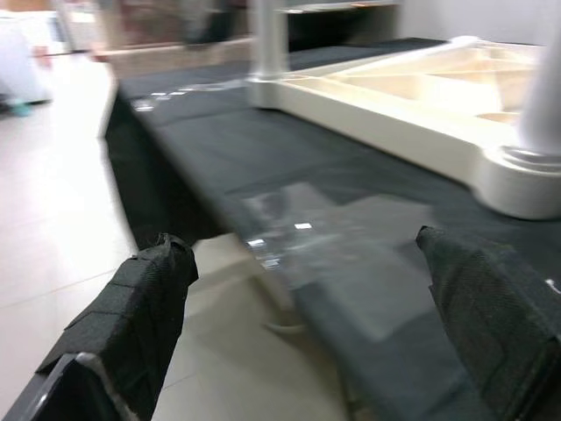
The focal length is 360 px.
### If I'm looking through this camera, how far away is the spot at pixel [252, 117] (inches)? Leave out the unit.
18.1

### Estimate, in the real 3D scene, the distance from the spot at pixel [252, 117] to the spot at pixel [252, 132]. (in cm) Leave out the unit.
5.5

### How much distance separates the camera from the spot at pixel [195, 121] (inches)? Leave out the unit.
17.7

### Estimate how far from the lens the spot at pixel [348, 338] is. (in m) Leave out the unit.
0.170

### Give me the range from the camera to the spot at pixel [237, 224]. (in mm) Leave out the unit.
269

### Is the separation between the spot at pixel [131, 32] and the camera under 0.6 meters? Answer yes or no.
No

